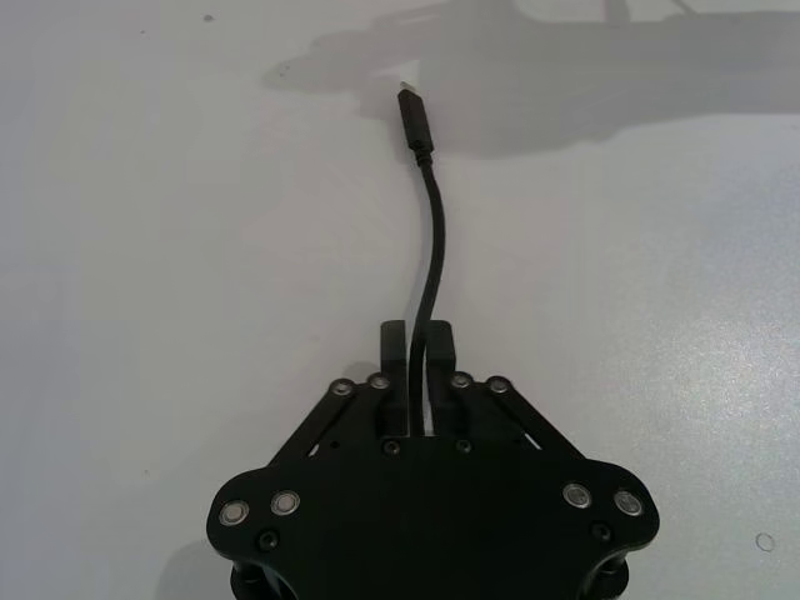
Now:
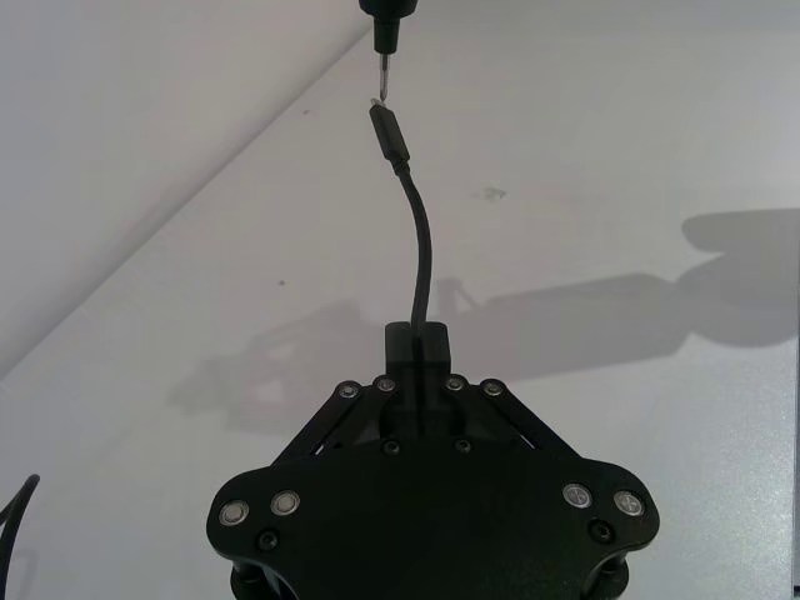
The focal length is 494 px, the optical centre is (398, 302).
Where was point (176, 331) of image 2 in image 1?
[65, 76]
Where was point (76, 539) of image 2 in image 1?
out of view
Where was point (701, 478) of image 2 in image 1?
[781, 288]
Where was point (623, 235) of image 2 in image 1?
out of view
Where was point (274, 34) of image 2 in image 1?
out of view
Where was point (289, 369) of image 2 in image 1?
[226, 130]
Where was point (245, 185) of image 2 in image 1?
out of view
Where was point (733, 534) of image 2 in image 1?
out of view
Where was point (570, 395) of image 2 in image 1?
[614, 180]
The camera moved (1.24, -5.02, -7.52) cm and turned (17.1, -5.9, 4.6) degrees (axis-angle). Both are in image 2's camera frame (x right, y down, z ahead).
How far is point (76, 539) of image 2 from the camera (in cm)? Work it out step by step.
In image 1: out of view, so can't triangulate
Estimated depth: about 30.3 cm
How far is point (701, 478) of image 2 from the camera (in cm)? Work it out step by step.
In image 1: (781, 288)
Lens distortion: small
With the camera's turn undone = (781, 288) rotated by (-17.1, 5.9, -4.6) degrees = (887, 407)
Disparity in x = 887 - 701 = 186 px
Pixels from centre = 887 - 398 = 489 px
Depth = (focal length * move right - pixels from centre * move ahead) / disparity = (494 * 1.24 - 489 * (-7.52)) / 186 = (612.56 - (-3677.28)) / 186 = 4289.84 / 186 = 23.1 cm
